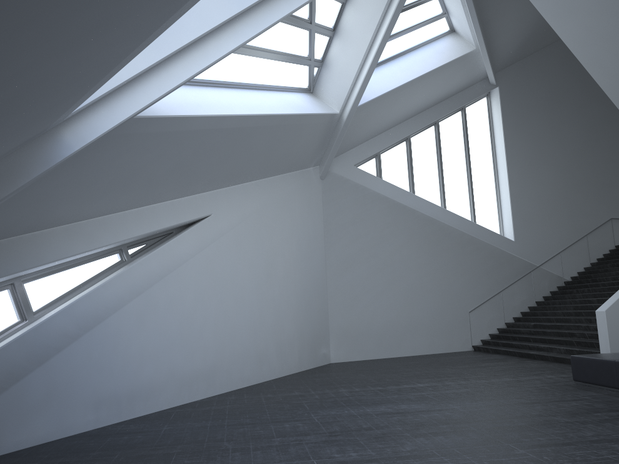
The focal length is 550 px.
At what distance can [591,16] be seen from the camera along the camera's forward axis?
11.7 m

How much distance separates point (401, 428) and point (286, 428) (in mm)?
1529

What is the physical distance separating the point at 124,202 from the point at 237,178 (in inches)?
143

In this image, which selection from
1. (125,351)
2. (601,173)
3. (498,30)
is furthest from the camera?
(601,173)

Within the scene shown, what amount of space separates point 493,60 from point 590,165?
627 centimetres

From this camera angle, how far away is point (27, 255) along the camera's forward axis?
7.69 metres

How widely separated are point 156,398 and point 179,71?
5.32m

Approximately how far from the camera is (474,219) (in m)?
20.1

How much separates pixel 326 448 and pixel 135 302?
435cm

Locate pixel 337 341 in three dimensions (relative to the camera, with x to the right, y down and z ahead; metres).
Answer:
(0.83, 3.27, 16.63)

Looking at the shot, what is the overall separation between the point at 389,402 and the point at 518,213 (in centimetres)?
1328

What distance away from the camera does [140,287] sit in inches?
365

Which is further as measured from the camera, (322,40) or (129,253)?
(322,40)

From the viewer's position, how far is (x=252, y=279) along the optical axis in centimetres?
1270

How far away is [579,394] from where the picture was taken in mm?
9061

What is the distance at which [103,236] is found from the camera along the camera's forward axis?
896 centimetres

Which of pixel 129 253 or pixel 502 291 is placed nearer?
pixel 129 253

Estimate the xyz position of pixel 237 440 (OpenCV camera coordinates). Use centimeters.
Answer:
(-90, 259, 688)

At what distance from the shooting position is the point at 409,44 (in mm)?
17433

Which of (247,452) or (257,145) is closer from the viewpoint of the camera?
(247,452)

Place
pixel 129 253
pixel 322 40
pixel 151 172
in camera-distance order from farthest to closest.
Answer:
pixel 322 40, pixel 129 253, pixel 151 172

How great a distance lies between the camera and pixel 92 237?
28.7 ft

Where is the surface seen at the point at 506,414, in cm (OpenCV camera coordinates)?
(273, 253, 768)
